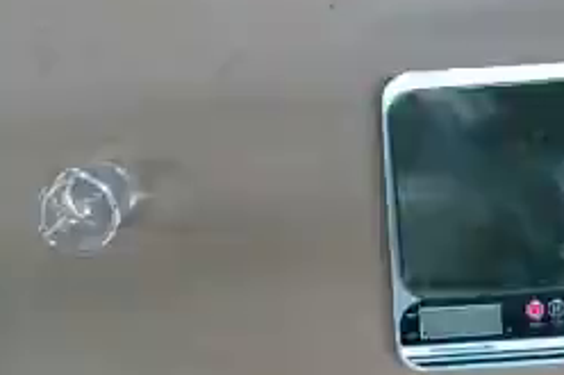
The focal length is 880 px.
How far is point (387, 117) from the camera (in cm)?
56.7
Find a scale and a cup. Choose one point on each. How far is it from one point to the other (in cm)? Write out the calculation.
Scale: at (496, 207), depth ≈ 57.8 cm
Cup: at (85, 207), depth ≈ 58.3 cm
Difference across the image ≈ 27.2 cm
Depth difference = 58.3 − 57.8 = 0.5 cm
Straight-line distance = √(difference across the image² + depth difference²) = √(27.2² + 0.5²) = 27.2 cm
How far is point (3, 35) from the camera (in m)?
0.572
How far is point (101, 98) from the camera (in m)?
0.579
